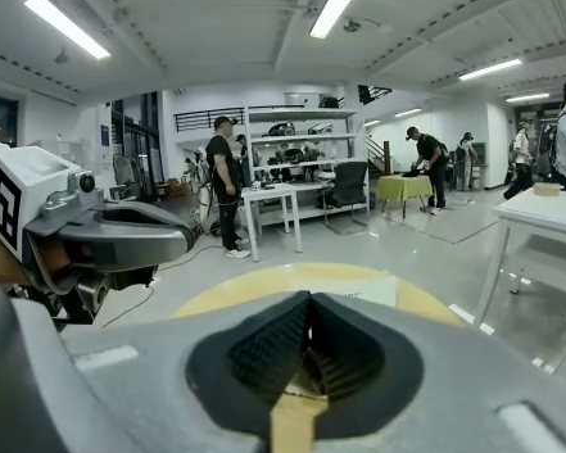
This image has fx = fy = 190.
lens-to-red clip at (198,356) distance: Not in the image
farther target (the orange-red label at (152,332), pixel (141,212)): Not in view
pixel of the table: (240,286)
